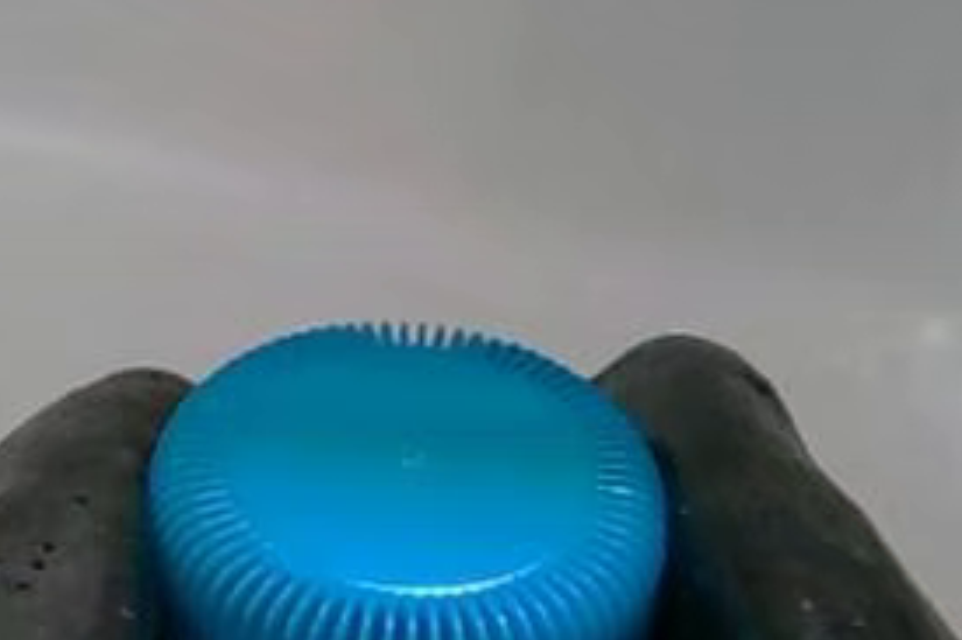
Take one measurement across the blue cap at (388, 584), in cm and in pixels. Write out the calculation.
Real span ≈ 2.6 cm
Opposite edges: (166, 584), (655, 584)
Span in the image = 655 - 166 = 489 px
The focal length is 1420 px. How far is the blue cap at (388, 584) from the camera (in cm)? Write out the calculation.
Depth = focal length * real span / span in the image = 1420 * 2.6 / 489 = 7.6 cm
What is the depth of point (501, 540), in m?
0.075
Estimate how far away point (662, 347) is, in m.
0.093
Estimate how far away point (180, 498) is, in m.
0.078
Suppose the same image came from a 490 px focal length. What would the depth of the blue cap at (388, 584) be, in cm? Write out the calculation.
Depth = focal length * real span / span in the image = 490 * 2.6 / 489 = 2.6 cm
